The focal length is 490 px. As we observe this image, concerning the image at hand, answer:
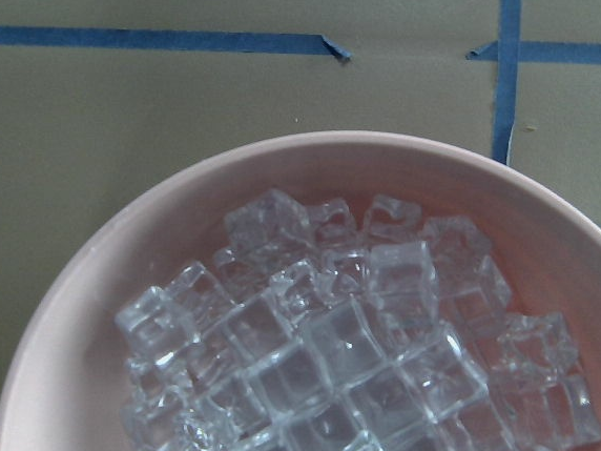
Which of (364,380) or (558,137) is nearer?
(364,380)

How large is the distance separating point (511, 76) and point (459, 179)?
0.394 ft

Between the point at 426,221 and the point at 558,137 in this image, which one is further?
the point at 558,137

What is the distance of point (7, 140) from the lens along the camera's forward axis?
0.252 meters

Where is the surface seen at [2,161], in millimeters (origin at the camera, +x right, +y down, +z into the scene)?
(-154, -33, 252)

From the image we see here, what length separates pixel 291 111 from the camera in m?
0.241

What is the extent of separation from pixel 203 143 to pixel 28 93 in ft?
0.314

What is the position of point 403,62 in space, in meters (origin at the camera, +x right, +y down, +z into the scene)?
(0.051, -0.080, 0.237)

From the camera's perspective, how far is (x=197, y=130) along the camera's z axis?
244mm

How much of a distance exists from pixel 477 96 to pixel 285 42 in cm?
9.8

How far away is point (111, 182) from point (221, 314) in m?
0.107

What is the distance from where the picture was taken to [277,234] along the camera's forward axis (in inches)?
7.07

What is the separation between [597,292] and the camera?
144mm

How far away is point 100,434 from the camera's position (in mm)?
181

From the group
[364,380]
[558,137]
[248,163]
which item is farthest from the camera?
[558,137]

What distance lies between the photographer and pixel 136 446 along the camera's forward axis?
18.9cm

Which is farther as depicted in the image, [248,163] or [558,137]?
[558,137]

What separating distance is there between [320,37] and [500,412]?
0.603 ft

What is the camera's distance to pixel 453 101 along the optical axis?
235 millimetres

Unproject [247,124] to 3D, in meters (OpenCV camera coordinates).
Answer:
(-0.026, -0.050, 0.242)

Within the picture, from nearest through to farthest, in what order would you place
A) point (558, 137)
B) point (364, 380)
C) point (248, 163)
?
1. point (248, 163)
2. point (364, 380)
3. point (558, 137)

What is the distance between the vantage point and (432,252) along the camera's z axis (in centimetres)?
17.3

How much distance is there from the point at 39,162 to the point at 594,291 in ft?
0.824
